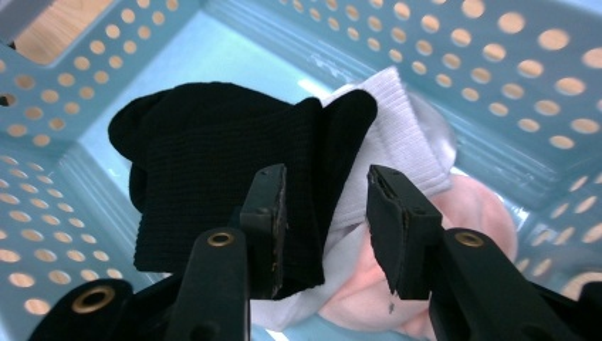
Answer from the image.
**Is it the case that the white sock at x=405, y=134 lies farther from the camera than pixel x=200, y=317? Reply YES or NO.**
YES.

**Estimate depth: the point at x=205, y=164. Tell me briefly.**
158 mm, roughly.

**Looking at this photo, what's the depth of pixel x=440, y=303? Tell me briefly.**
Maybe 70 mm.

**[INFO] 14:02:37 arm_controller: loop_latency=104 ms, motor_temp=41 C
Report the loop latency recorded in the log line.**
The loop latency was 104 ms.

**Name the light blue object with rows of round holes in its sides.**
A plastic basket

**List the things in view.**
Black, white and pink socks lie in a light blue plastic basket, with a black gripper in front of them.

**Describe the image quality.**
Fairly well lit, slightly soft focus

